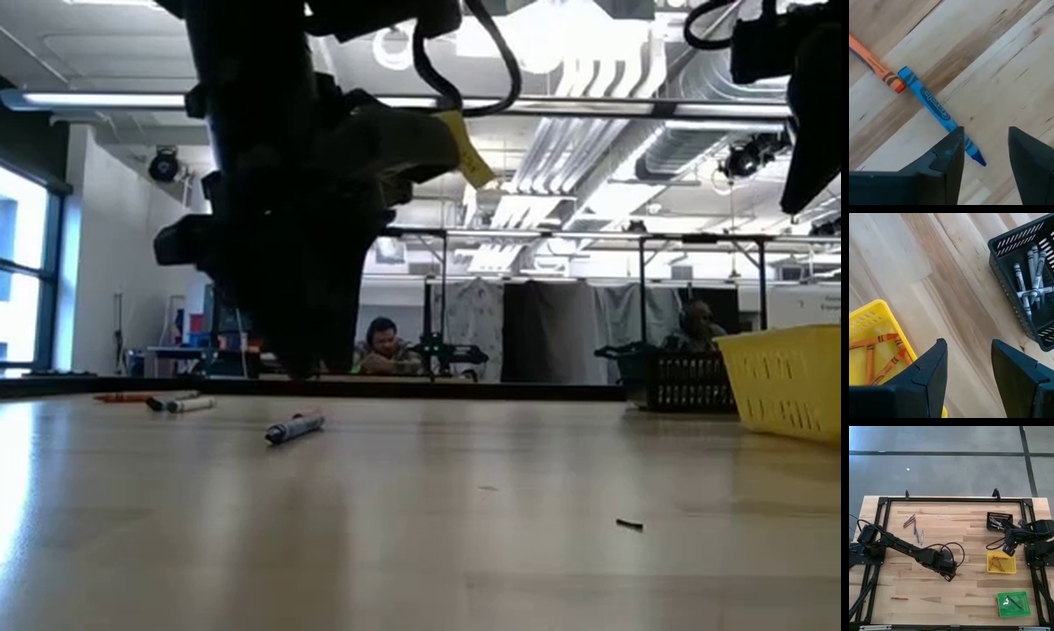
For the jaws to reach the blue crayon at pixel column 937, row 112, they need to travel 34 mm left, 6 mm up and 22 mm forward.
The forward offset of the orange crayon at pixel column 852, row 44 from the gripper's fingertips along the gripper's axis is 28 mm.
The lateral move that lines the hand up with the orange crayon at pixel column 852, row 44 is 88 mm left.
